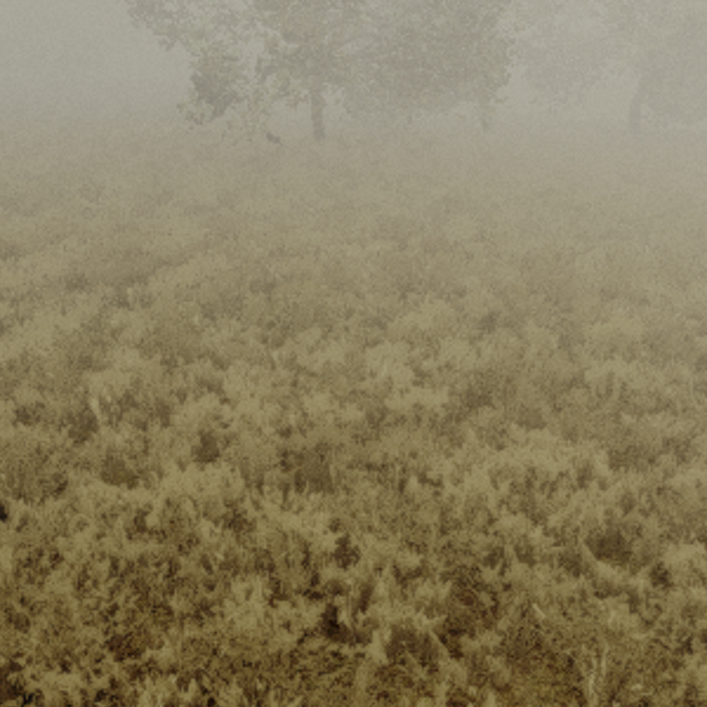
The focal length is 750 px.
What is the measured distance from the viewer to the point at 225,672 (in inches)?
144

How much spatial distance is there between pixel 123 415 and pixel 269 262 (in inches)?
190

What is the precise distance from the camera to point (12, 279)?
31.1 ft

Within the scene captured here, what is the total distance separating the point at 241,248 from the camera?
1156 cm

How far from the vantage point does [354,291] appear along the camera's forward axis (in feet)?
33.1

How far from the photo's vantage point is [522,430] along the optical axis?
641 cm

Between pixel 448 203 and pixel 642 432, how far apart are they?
10.5 metres

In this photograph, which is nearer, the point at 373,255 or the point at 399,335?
the point at 399,335

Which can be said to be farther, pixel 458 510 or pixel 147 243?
pixel 147 243

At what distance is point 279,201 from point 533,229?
4.97 m

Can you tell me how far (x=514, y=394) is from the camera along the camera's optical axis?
7.66 meters

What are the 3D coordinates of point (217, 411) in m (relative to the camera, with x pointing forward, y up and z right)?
(6.85, -0.53, -1.23)

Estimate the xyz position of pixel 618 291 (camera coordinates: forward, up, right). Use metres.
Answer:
(10.62, 0.87, 3.73)

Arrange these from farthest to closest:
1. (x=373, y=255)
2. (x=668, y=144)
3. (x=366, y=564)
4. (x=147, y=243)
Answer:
(x=668, y=144)
(x=373, y=255)
(x=147, y=243)
(x=366, y=564)

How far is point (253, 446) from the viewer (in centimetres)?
605

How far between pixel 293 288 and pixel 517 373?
10.8 feet

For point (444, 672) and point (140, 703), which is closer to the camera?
point (140, 703)

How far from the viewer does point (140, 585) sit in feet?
16.1

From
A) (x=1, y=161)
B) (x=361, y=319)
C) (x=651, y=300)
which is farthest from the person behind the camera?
(x=1, y=161)

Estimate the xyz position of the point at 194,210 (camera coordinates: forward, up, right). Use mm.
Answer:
(14964, 2815, -3158)

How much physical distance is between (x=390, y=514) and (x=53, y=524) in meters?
2.30

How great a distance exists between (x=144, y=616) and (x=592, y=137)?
28.8m

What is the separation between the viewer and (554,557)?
507cm
